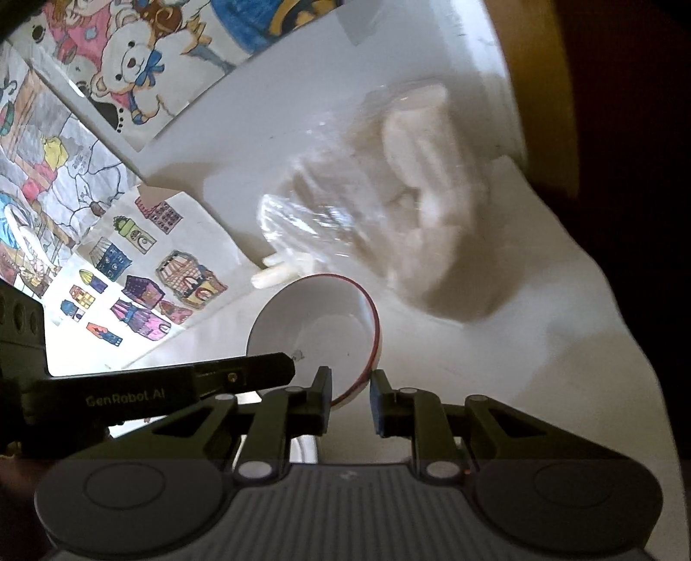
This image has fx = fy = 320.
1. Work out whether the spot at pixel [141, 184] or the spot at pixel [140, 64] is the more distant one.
spot at pixel [141, 184]
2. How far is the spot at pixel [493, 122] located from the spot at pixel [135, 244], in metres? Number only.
0.468
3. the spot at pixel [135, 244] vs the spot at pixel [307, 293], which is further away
spot at pixel [135, 244]
